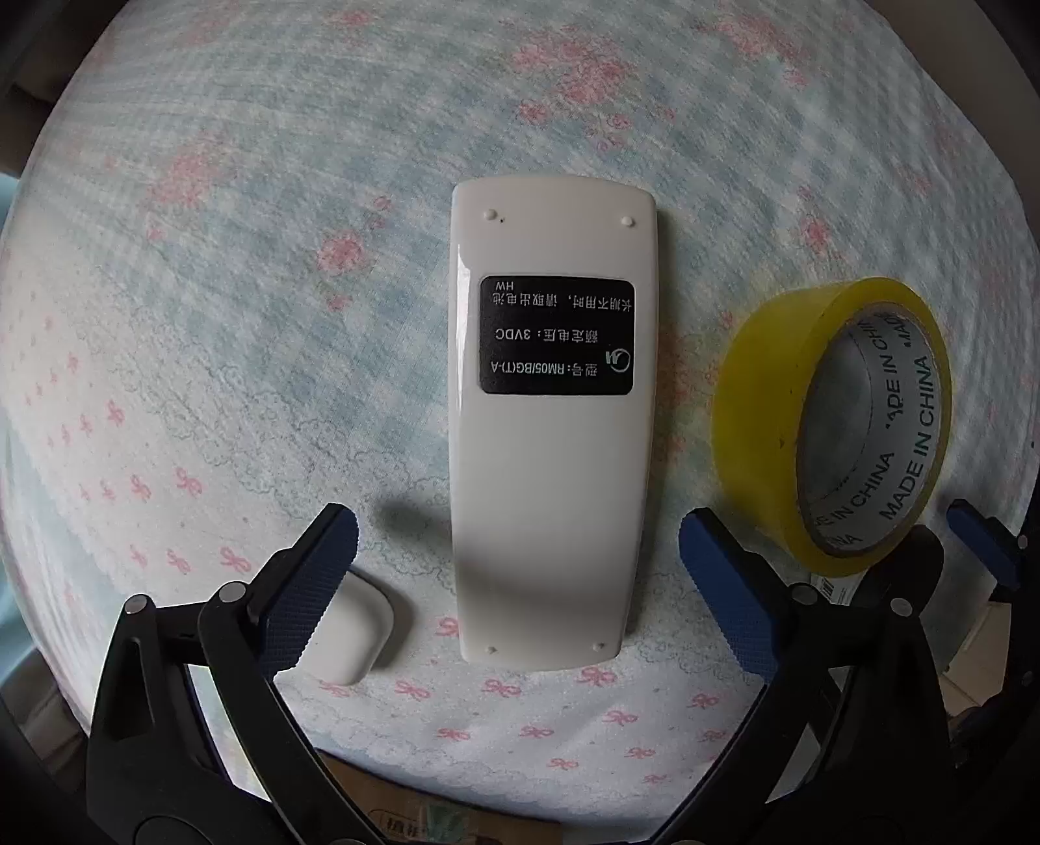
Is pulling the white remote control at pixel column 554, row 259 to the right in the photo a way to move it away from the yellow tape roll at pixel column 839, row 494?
no
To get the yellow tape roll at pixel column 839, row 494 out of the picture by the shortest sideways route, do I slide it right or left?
right
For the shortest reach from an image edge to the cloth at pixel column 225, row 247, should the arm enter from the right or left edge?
left
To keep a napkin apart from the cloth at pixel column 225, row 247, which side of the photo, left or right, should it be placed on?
right
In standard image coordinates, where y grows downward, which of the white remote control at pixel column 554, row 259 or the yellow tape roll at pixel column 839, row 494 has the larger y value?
the yellow tape roll
